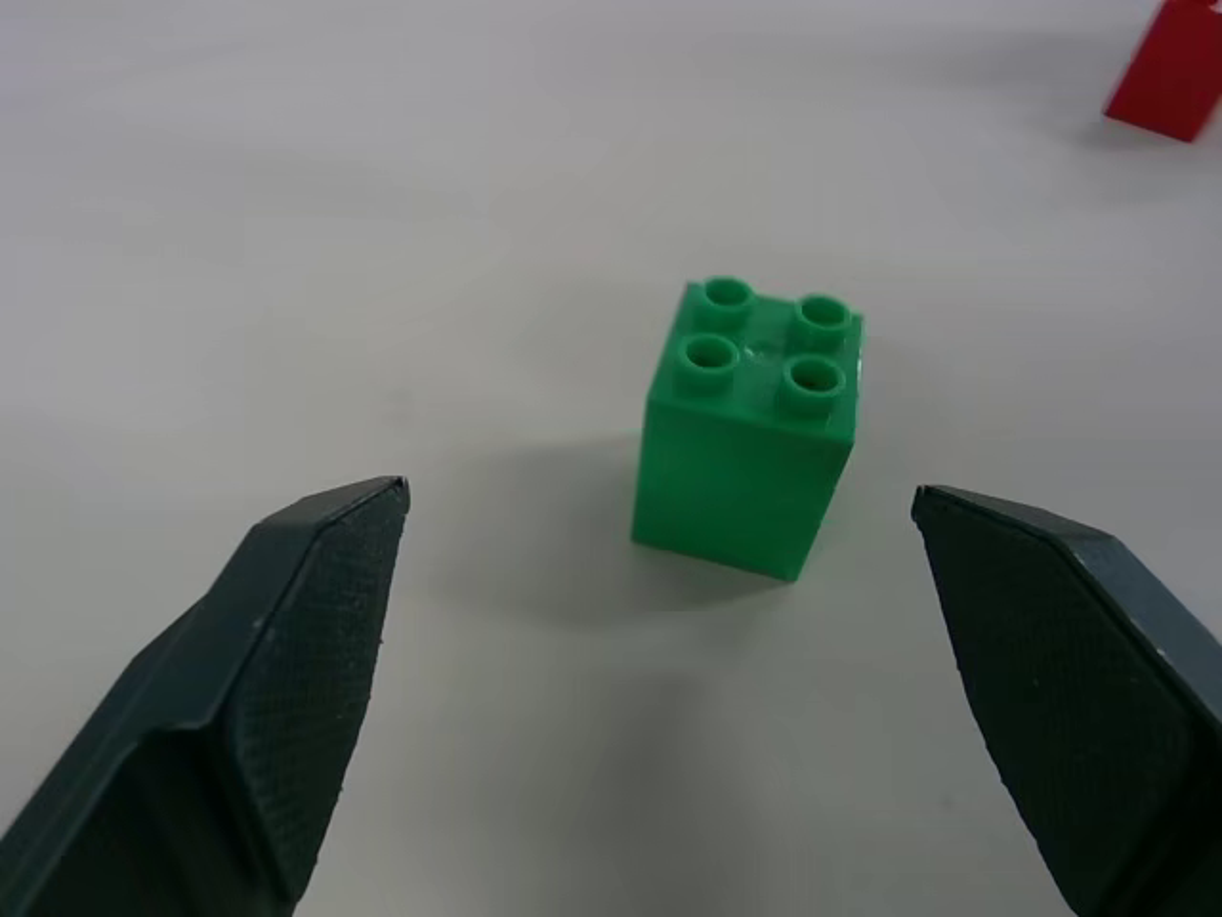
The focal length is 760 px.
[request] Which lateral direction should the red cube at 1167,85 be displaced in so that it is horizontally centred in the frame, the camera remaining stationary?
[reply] left
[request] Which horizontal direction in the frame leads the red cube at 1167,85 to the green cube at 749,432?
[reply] left
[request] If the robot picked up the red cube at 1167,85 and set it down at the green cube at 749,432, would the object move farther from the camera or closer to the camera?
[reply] closer
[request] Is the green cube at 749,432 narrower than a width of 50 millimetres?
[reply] yes
